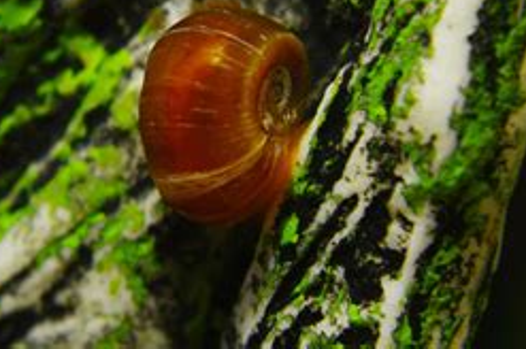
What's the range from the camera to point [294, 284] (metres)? 0.082 m
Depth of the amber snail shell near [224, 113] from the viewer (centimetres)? 8.0 cm
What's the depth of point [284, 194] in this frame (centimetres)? 8.3 cm
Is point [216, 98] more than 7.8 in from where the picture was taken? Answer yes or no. no
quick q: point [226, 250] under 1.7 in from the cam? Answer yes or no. no
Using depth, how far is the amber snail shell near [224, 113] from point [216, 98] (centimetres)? 0.1 cm
